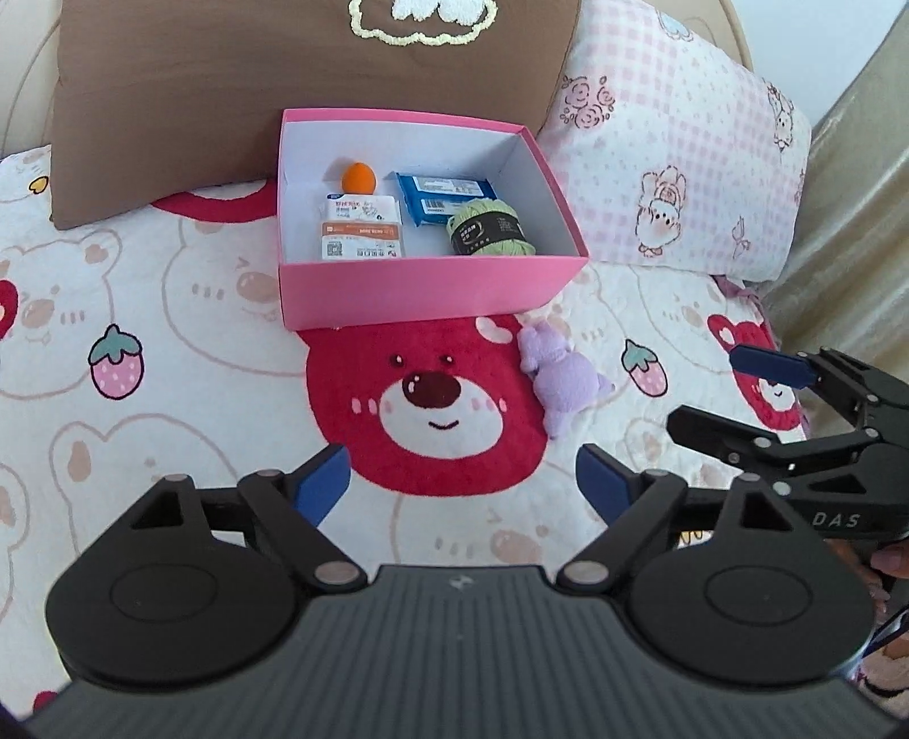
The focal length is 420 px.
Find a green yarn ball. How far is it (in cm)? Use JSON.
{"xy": [492, 231], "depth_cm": 42.2}
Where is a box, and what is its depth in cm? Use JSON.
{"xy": [432, 296], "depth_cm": 38.9}
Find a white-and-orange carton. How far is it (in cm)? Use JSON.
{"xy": [359, 231], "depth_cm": 41.4}
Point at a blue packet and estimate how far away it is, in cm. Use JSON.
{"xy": [441, 196], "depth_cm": 48.3}
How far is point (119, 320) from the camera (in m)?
0.316
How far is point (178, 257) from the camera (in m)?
0.367
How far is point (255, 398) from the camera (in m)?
0.339
